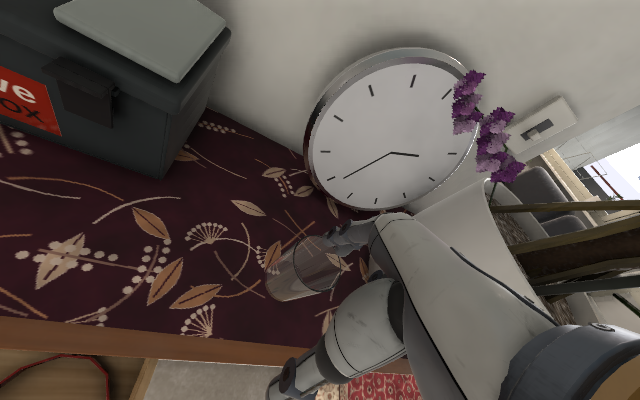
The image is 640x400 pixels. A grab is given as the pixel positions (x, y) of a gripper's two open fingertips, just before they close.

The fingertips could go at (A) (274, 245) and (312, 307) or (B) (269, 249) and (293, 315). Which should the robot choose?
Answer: A

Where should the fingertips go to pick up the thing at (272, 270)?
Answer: [[278, 246], [305, 307]]

